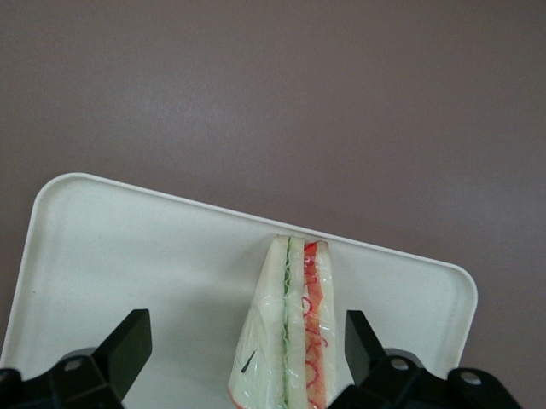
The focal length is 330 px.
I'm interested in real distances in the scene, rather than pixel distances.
From the point at (x=273, y=216), how far is the point at (x=437, y=146)? Answer in a sentence.
Answer: They're about 6.1 inches apart.
From the point at (x=476, y=336), how far is the point at (x=421, y=235)? Answer in a sentence.
Answer: They're about 4.5 inches apart.
From the point at (x=196, y=188), how far is the point at (x=153, y=164)? Answer in a sentence.
Answer: They're about 1.6 inches apart.
